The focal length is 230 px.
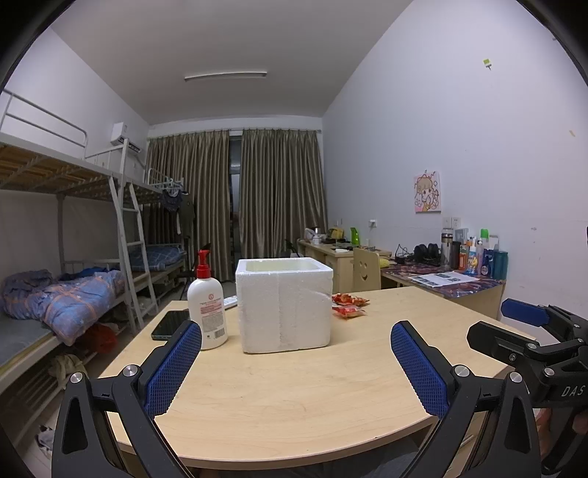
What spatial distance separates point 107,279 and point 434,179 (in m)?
2.420

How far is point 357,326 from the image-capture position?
20.35 inches

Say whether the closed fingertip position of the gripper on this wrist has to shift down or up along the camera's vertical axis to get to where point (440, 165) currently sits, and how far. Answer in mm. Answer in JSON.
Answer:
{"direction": "up", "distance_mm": 667}

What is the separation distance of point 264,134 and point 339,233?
2238mm

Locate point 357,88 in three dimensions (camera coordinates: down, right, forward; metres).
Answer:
(-2.154, 0.795, 2.240)

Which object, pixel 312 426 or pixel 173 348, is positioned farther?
pixel 312 426

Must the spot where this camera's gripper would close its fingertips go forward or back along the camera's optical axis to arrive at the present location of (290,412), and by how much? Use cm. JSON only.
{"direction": "forward", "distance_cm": 11.8}

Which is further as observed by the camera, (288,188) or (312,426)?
(288,188)

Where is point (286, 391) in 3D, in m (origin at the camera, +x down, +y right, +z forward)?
(0.201, -0.014, 0.295)

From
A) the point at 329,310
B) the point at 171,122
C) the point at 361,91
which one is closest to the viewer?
the point at 329,310

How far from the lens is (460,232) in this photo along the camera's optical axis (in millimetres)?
1106

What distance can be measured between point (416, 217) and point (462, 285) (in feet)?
3.205

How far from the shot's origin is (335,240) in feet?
9.952

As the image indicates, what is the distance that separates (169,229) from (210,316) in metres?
3.767

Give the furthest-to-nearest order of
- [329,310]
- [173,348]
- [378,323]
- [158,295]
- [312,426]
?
[158,295]
[378,323]
[329,310]
[312,426]
[173,348]

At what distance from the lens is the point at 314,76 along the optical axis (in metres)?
2.421

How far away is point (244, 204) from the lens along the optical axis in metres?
3.687

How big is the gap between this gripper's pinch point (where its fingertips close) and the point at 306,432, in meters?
0.196

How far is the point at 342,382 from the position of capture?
0.310 meters

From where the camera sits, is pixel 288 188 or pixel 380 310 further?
pixel 288 188

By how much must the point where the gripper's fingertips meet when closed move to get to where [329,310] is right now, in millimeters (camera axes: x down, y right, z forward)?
(67, 64, 285)

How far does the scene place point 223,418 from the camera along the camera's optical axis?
0.228m

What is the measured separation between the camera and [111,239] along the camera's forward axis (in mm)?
2436

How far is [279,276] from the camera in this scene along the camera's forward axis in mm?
387

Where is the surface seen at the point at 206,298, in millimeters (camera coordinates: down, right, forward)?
(79, -166, 396)

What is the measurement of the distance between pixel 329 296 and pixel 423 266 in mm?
1082

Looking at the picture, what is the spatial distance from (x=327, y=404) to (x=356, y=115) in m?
3.029
